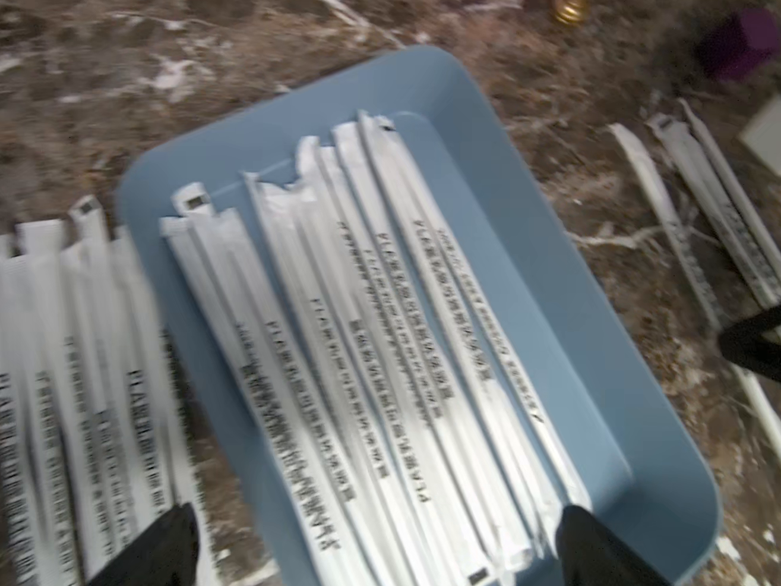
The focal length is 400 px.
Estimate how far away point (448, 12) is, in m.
0.27
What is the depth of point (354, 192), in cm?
22.9
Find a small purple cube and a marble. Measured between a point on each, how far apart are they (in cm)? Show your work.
Small purple cube: pixel (743, 41), depth ≈ 26.8 cm
Marble: pixel (3, 71), depth ≈ 22.1 cm
Offset in the image plane ≈ 45.8 cm
Depth offset = 26.8 − 22.1 = 4.7 cm
Distance = √(offset in the image plane² + depth offset²) = √(45.8² + 4.7²) = 46.0 cm
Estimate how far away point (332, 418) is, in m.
0.20
